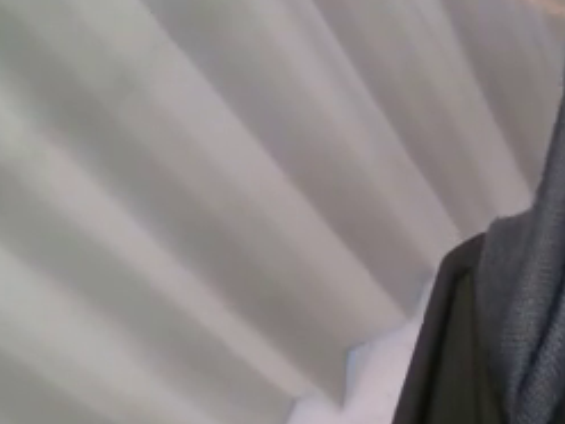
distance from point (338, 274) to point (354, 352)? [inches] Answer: 9.1 inches.
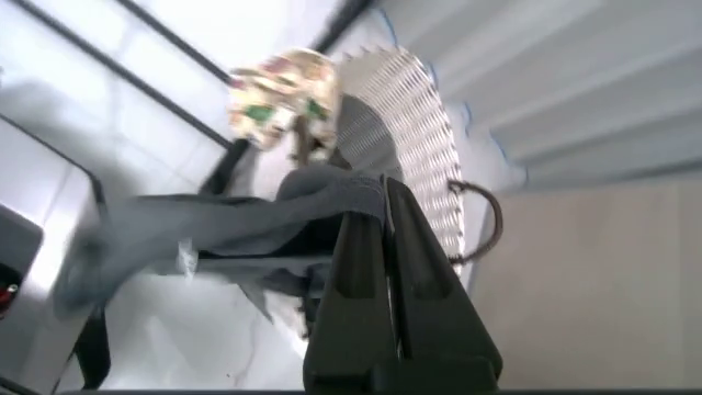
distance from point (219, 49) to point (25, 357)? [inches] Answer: 28.9 inches.
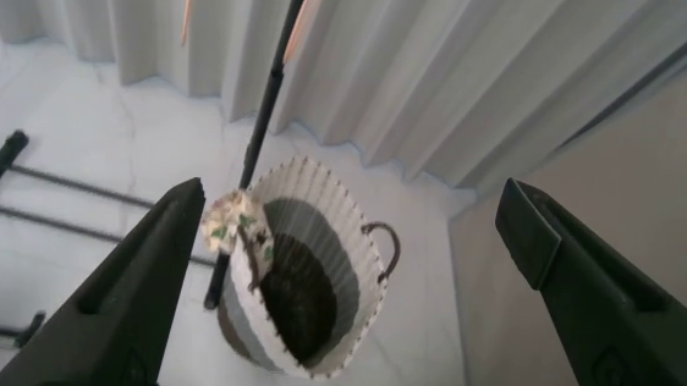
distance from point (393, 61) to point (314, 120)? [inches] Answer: 16.1 inches.
